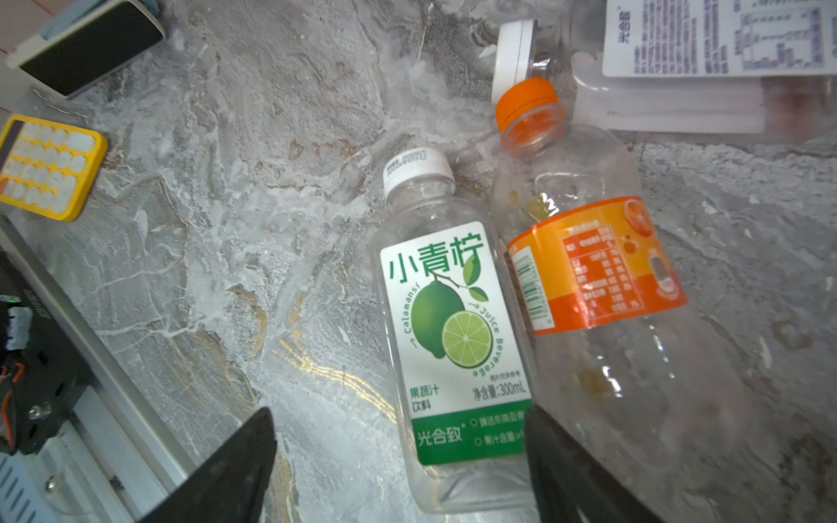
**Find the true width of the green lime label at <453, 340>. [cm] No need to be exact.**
5 centimetres

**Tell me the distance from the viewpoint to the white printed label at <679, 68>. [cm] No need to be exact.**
13 centimetres

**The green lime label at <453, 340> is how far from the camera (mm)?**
132 millimetres

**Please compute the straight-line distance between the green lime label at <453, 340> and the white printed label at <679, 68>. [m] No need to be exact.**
0.15 metres

